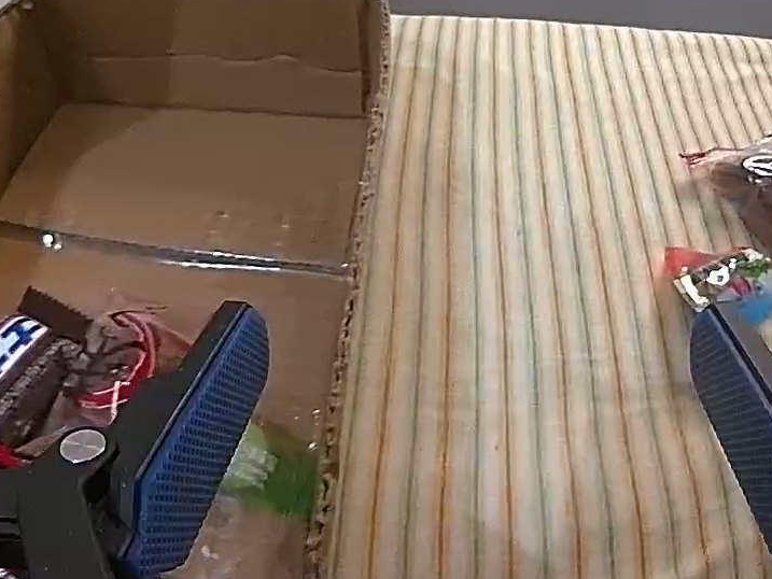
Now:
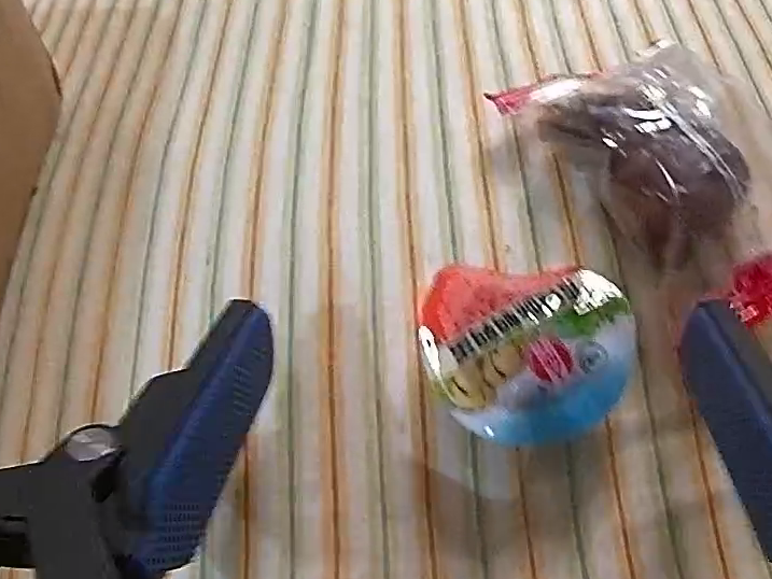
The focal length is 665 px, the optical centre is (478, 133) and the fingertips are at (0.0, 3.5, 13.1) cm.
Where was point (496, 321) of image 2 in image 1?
[708, 267]
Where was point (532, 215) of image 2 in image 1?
[707, 225]
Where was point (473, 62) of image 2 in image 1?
[662, 137]
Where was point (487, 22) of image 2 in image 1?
[667, 112]
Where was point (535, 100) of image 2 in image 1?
[708, 159]
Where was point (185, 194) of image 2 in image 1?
[494, 197]
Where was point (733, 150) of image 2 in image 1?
out of view
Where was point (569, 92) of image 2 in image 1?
[729, 155]
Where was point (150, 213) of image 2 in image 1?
[469, 208]
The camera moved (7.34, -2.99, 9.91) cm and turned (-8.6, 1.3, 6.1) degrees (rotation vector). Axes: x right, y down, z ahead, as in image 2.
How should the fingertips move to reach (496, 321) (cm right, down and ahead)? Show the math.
In image 1: (708, 267)
Lens distortion: too large to triangulate
Depth by eye ≈ 12.1 cm
Right of the camera = (x − centre x) × depth / focal length = (496 − 478) × 12.1 / 665 = 0.3 cm
Down from the camera = (y − centre y) × depth / focal length = (321 − 133) × 12.1 / 665 = 3.4 cm
From the fingertips = (right, down, depth) − fingertips = (0.3, 3.4, 12.1) − (0.0, 3.5, 13.1) = (0.3, -0.1, -1.0) cm
Between the fingers? yes
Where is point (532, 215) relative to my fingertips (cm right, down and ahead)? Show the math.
In image 1: (707, 225)
Lens distortion: too large to triangulate
Depth by eye ≈ 15.2 cm
Right of the camera = (x − centre x) × depth / focal length = (532 − 478) × 15.2 / 665 = 1.2 cm
Down from the camera = (y − centre y) × depth / focal length = (215 − 133) × 15.2 / 665 = 1.9 cm
From the fingertips = (right, down, depth) − fingertips = (1.2, 1.9, 15.2) − (0.0, 3.5, 13.1) = (1.2, -1.6, 2.1) cm
Between the fingers? no
